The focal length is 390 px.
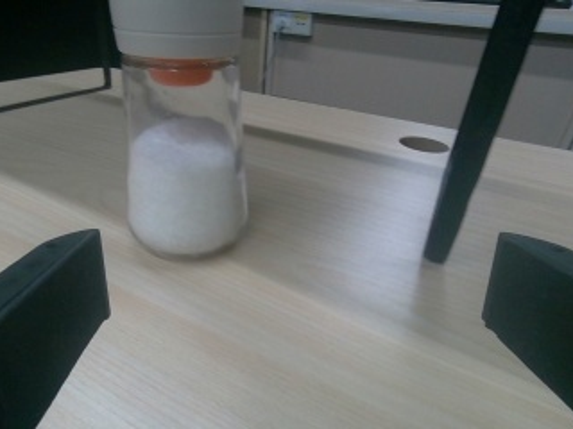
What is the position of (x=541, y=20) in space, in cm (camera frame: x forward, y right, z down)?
(119.3, 74.3, -57.0)

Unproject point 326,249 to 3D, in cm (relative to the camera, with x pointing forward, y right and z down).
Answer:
(27.7, 2.8, 2.4)

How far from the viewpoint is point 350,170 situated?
39.9 centimetres

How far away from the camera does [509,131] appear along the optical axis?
136.4 centimetres

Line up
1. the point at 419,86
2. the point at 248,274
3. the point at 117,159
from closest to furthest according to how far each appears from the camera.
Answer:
the point at 248,274 < the point at 117,159 < the point at 419,86

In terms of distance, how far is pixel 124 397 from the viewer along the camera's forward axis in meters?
0.160

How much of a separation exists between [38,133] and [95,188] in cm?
15.7

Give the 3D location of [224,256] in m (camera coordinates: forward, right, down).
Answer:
(0.256, -0.041, 0.028)

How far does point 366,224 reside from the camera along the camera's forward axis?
0.312 m

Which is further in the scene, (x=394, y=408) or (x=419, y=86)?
(x=419, y=86)

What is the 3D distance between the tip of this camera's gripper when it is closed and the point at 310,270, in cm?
14.4

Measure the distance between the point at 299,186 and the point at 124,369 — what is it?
225 mm

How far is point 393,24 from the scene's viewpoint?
1.373m

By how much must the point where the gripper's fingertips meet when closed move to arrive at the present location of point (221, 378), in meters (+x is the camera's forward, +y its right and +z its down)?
(0.062, -0.030, 0.068)

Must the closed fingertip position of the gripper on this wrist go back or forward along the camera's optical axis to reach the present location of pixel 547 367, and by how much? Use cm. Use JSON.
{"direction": "back", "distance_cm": 3.3}

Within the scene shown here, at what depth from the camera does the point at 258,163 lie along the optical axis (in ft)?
1.292

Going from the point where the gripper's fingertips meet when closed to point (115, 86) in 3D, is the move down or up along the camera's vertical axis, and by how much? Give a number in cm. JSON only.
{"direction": "up", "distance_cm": 20.8}

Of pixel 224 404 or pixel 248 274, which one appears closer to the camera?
pixel 224 404

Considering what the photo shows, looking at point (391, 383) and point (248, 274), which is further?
point (248, 274)

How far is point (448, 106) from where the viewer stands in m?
1.405

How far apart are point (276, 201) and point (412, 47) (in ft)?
4.159

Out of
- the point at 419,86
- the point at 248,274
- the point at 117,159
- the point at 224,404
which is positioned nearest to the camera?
the point at 224,404

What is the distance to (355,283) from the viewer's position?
24.7cm

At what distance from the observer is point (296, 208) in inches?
12.69

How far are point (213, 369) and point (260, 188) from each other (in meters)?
0.194

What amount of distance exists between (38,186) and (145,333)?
0.189 meters

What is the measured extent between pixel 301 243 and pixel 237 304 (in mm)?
78
